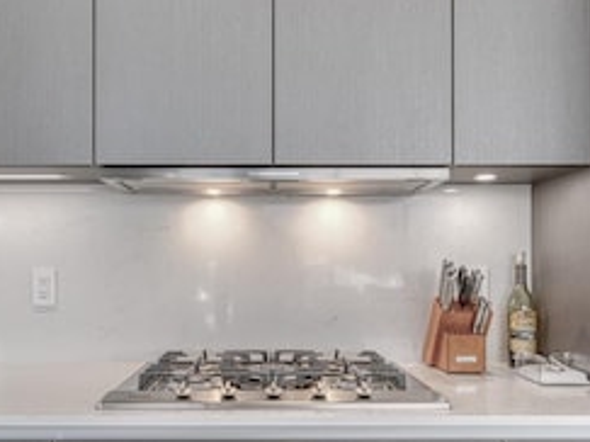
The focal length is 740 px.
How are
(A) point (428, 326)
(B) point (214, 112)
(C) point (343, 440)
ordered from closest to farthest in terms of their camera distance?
(C) point (343, 440) < (B) point (214, 112) < (A) point (428, 326)

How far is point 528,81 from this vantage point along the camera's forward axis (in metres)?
1.69

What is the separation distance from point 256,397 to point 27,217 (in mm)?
945

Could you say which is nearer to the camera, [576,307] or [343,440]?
[343,440]

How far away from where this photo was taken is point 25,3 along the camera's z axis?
1.65m

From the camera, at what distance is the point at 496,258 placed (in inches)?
80.5

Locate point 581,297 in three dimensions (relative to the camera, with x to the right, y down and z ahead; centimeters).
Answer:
(67, 18, 175)

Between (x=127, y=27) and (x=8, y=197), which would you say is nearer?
(x=127, y=27)

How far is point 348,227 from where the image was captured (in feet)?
6.70

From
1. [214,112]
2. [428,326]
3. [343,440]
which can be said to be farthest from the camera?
[428,326]

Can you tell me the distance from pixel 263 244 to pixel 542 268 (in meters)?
0.75

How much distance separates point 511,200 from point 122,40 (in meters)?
1.12

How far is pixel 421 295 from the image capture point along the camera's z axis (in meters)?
2.03

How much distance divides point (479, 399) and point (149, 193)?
1.01 metres

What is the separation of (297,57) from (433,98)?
317mm

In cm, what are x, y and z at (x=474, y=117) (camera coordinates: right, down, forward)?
(40, -23, 167)

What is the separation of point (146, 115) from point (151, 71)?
0.32 feet

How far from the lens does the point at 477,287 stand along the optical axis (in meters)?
1.87

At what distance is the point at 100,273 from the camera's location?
201cm

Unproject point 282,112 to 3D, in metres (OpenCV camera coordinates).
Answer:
(-0.03, -0.24, 1.66)

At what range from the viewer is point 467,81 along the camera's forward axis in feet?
5.50

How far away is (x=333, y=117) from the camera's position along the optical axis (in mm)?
1663

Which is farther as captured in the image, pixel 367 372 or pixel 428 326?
pixel 428 326
